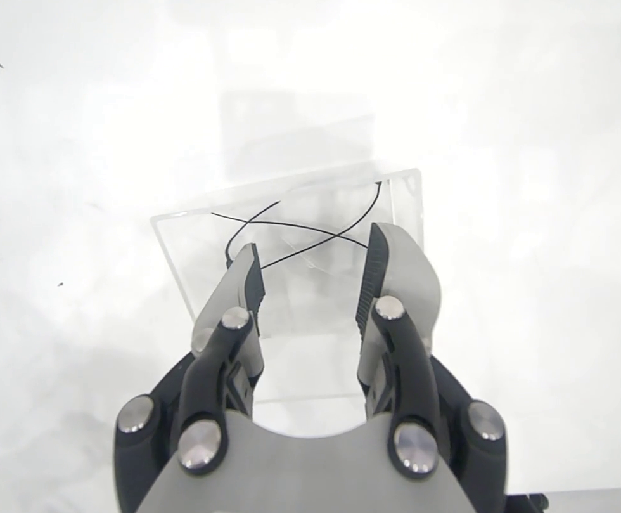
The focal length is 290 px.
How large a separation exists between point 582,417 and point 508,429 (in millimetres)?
42

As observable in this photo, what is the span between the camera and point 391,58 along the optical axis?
0.107m

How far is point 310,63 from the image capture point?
0.362ft

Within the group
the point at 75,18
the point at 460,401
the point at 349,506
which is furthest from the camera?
the point at 75,18

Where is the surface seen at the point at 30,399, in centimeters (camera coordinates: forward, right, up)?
(21.2, -20.6, -10.4)

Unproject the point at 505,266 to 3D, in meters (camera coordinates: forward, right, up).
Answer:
(0.141, 0.097, -0.004)

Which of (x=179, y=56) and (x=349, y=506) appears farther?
(x=179, y=56)

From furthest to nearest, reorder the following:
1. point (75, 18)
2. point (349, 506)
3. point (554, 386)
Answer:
point (554, 386) → point (75, 18) → point (349, 506)

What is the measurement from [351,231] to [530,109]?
8.7 cm

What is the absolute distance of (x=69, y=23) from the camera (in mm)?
111

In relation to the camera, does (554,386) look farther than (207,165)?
Yes

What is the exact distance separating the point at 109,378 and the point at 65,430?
0.078m

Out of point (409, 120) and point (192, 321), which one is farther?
point (192, 321)

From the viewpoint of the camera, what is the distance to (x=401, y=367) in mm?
72

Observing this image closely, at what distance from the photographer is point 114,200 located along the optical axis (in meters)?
0.142

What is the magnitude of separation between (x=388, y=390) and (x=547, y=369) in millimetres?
151

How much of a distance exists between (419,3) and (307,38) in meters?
0.042

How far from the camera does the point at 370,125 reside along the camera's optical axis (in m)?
0.118

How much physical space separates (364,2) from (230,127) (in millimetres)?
70

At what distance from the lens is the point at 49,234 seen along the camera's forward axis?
0.154 metres

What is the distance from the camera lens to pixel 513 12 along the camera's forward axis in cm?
9.9

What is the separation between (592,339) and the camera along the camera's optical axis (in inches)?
6.07

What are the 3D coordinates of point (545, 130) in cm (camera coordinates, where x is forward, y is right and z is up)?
(11.4, 9.6, 5.2)
